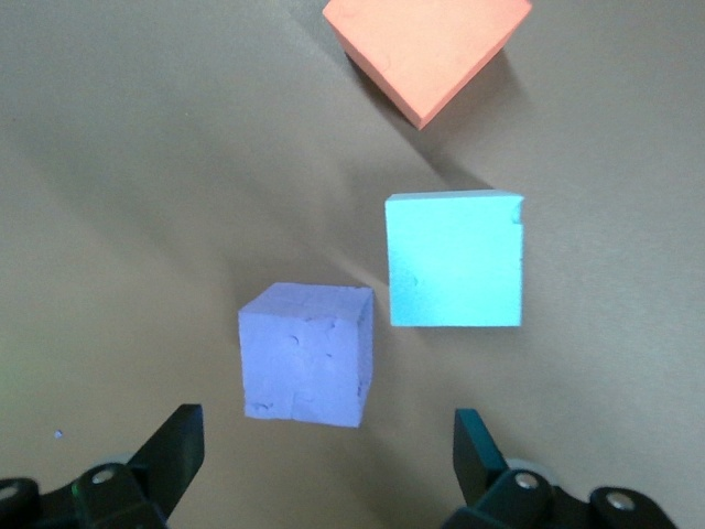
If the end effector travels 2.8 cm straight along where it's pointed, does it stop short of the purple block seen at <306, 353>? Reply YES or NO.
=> YES
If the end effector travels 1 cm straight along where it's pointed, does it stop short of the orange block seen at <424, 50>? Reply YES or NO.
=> YES
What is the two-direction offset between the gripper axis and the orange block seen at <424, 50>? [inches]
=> right 1.5, up 5.9
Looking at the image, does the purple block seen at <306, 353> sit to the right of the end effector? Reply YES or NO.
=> NO
